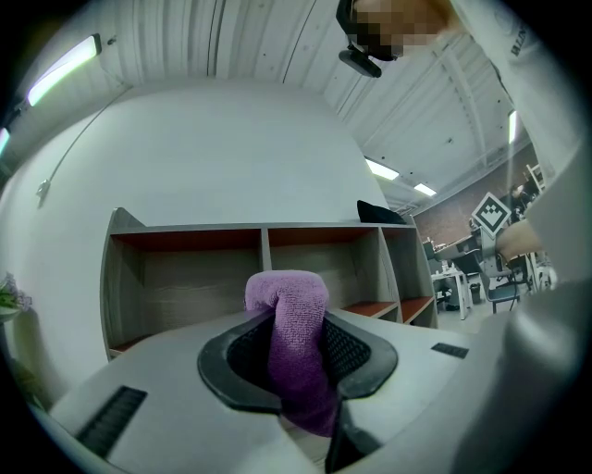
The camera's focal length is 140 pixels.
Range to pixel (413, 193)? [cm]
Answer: 326.2 cm
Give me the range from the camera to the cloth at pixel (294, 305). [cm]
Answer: 7.7 cm
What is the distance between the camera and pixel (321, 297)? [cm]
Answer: 8.6 cm
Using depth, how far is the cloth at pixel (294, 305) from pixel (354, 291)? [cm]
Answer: 40.7 cm
